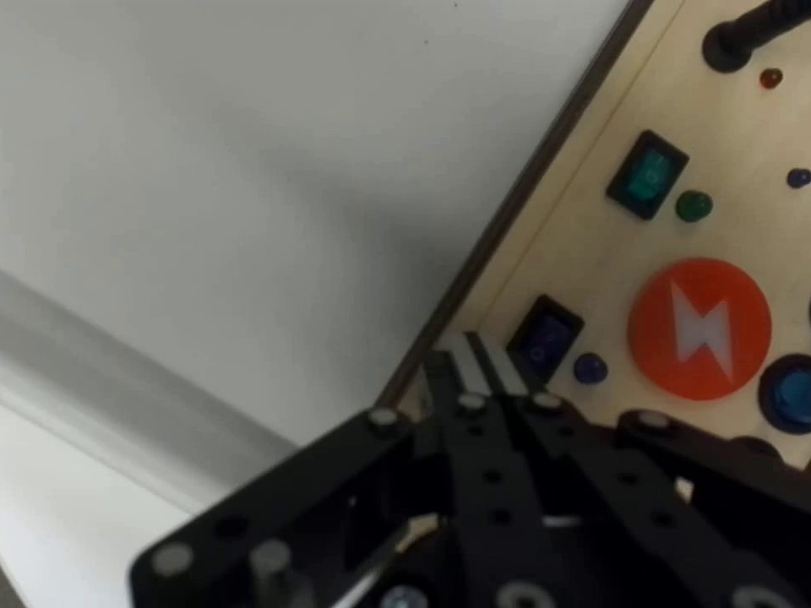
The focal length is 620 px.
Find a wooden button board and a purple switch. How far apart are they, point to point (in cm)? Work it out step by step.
Wooden button board: at (776, 241), depth ≈ 17.3 cm
Purple switch: at (545, 339), depth ≈ 17.0 cm
Offset across the image ≈ 7.1 cm
Depth offset = 17.3 − 17.0 = 0.3 cm
Straight-line distance = √(offset across the image² + depth offset²) = √(7.1² + 0.3²) = 7.1 cm
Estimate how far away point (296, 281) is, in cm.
19.7
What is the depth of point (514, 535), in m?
0.084
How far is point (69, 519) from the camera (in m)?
0.200
